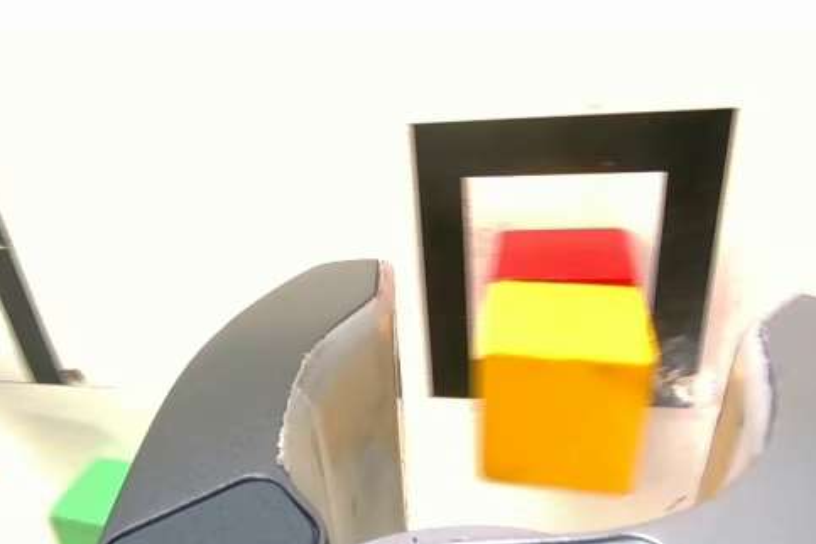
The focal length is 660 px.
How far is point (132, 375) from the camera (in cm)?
29.2
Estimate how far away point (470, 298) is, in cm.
23.8
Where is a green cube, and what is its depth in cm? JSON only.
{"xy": [78, 514], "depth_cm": 29.0}
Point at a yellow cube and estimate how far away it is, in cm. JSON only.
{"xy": [566, 348], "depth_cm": 16.3}
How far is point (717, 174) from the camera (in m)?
0.200
